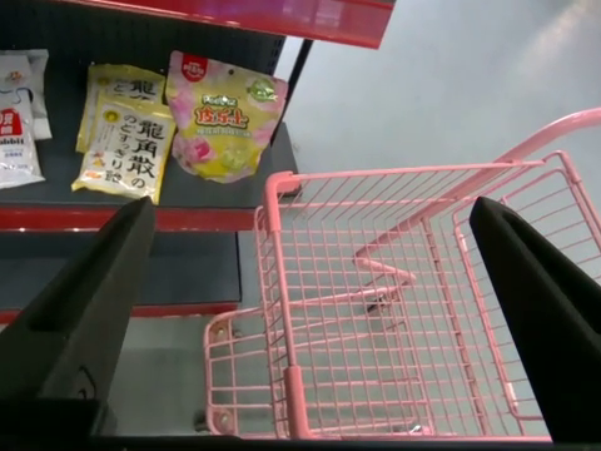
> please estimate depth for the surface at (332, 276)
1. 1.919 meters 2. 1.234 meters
2
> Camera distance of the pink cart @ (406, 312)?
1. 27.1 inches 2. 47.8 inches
2
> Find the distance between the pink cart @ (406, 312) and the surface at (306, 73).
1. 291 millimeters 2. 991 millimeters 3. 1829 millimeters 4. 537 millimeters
2
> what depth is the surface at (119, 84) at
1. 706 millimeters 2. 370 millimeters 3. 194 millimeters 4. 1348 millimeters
1
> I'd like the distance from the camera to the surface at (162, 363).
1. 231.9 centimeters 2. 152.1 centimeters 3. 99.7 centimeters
3
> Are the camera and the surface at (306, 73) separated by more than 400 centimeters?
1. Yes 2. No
2
